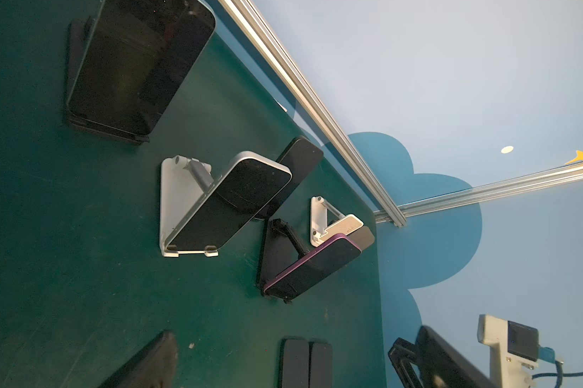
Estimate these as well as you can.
### Would cropping away the right half of the photo leave the part of the white stand at 184,185 in it?
Yes

### If the arm jogs its gripper a bit to the left in the camera image, does that move it away from or toward the purple phone?
Away from

